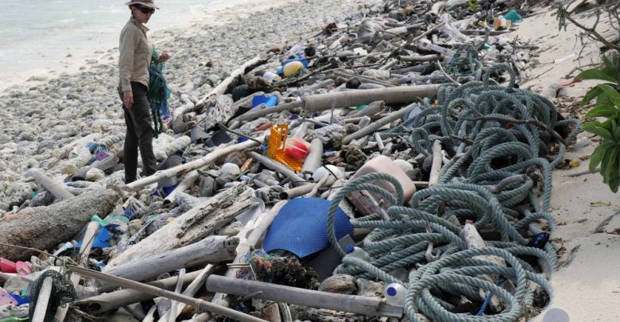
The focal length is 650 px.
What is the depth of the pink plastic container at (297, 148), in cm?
617.2
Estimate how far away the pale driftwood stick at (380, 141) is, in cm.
619.1
